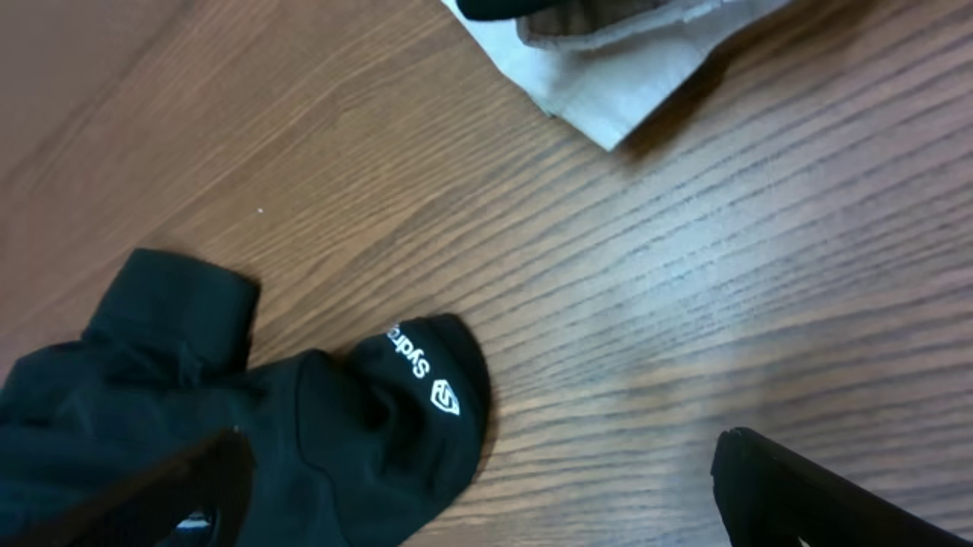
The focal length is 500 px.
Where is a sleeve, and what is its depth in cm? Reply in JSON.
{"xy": [393, 411], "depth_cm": 25.5}
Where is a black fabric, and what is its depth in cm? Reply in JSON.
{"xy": [119, 395], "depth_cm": 33.0}
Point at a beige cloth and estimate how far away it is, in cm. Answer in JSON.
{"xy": [599, 55], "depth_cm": 18.8}
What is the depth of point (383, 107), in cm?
30.1
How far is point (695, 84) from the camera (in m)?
0.222
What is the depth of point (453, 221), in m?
0.275
